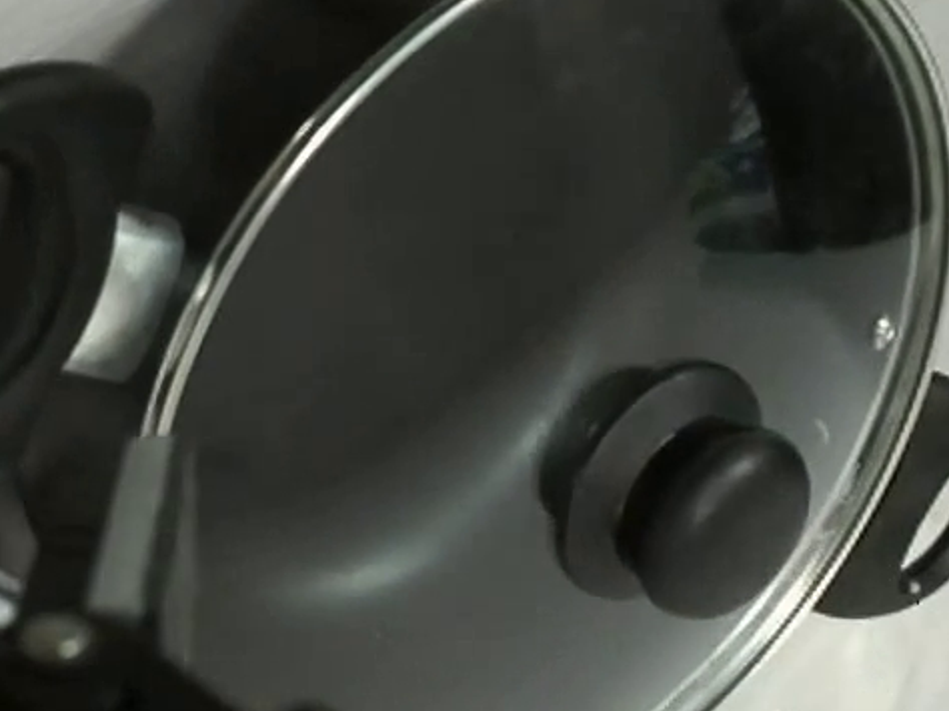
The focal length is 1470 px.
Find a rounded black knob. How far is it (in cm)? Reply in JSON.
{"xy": [717, 507], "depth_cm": 32.8}
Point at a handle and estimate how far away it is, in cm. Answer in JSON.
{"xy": [41, 121], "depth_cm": 25.0}
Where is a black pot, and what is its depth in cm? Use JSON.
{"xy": [529, 117], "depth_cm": 31.0}
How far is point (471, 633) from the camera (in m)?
0.356
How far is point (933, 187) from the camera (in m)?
0.352
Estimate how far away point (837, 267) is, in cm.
36.3
